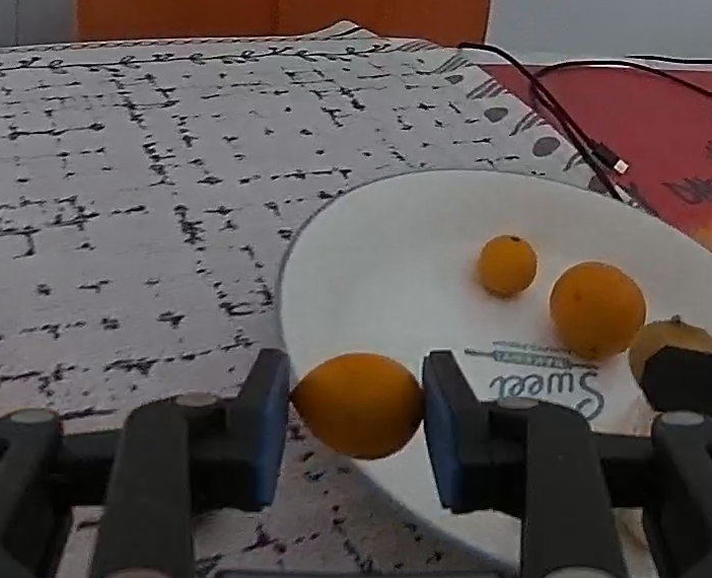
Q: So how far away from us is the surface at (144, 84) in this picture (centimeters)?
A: About 41.5cm
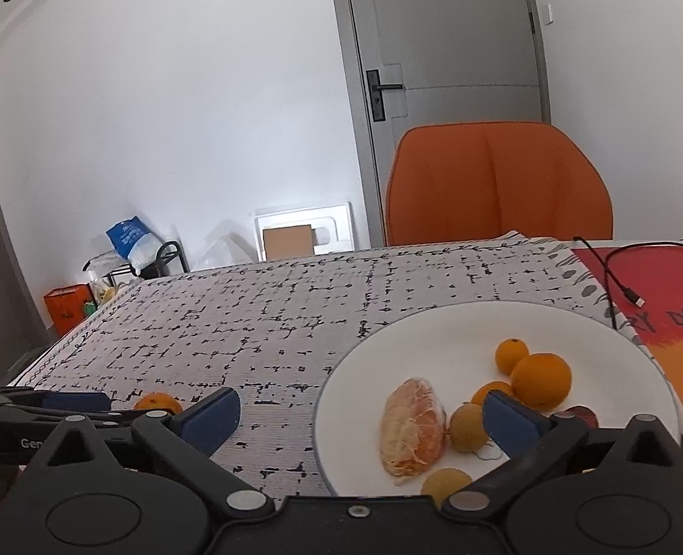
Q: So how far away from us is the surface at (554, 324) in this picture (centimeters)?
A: About 23.9cm
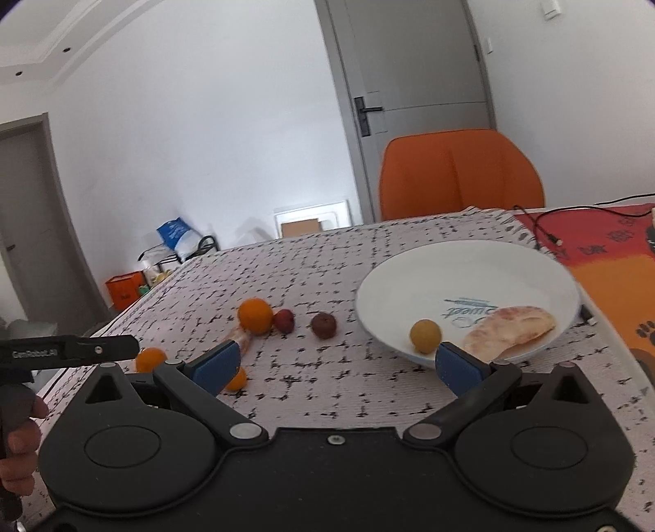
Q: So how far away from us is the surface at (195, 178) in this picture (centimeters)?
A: About 185.1cm
